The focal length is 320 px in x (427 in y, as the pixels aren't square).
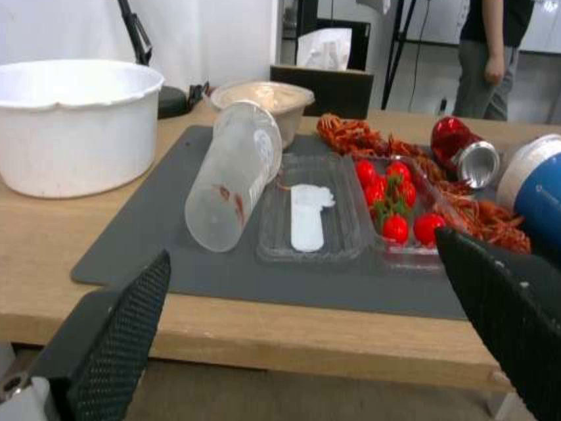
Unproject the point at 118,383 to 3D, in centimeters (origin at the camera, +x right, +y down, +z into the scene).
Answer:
(-4.2, 3.4, 8.2)

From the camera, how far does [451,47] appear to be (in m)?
2.62

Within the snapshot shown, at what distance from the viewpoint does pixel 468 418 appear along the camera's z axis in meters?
1.10

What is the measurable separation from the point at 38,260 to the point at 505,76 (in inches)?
86.39

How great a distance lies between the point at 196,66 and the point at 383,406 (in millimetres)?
1011

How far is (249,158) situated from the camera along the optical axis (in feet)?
1.10

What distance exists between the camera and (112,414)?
79mm

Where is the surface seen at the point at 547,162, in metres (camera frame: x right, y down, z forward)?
(0.286, -0.038, 0.349)

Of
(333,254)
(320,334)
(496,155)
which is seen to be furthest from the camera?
(496,155)

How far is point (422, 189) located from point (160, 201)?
324mm

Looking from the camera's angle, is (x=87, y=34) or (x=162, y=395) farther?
(x=162, y=395)

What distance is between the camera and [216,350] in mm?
242

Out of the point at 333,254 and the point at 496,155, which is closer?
the point at 333,254

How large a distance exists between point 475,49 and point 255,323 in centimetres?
195.4

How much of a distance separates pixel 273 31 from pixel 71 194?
21.18 inches

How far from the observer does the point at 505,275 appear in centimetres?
8.6

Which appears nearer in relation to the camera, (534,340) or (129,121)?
(534,340)

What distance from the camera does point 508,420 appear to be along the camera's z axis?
110.8 centimetres

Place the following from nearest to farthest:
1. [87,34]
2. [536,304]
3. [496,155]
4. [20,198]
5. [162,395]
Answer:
[536,304] < [20,198] < [496,155] < [87,34] < [162,395]

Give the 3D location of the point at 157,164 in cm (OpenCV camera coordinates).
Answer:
(-18.1, -5.0, 47.2)

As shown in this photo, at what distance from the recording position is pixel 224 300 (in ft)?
0.88

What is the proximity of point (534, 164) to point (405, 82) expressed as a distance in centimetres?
263.6

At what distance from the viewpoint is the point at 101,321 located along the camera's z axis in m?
0.08
